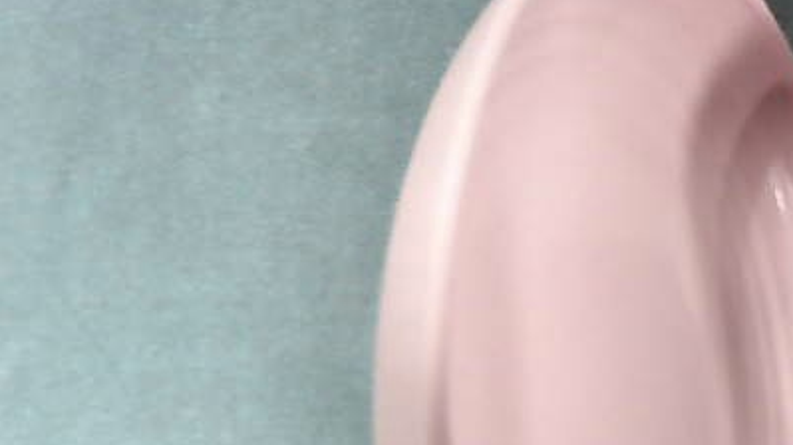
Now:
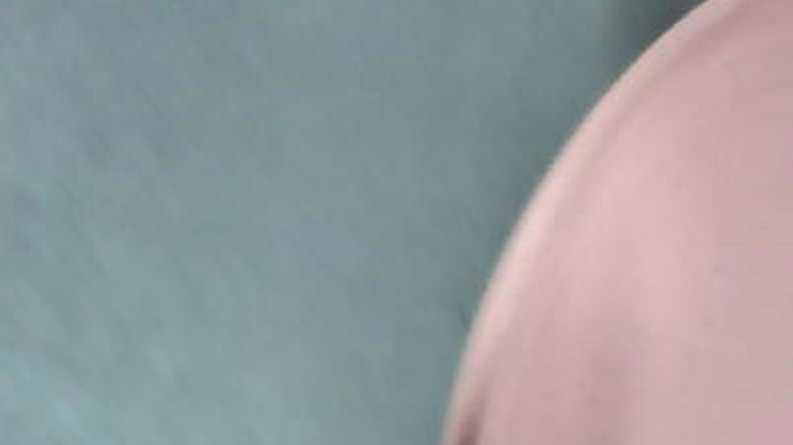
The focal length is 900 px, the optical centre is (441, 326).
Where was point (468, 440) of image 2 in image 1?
moved
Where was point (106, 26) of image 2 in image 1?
out of view
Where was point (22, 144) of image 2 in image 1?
out of view
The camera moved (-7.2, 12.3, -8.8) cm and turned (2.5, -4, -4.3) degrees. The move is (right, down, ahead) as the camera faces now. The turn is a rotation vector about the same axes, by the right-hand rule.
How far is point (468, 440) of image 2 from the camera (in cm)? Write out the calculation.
Same point in image 1: it moved, so can't triangulate
Depth by eye ~ 13.7 cm
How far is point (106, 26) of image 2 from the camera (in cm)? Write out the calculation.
Same point in image 1: out of view, so can't triangulate
Depth by eye ~ 46.0 cm
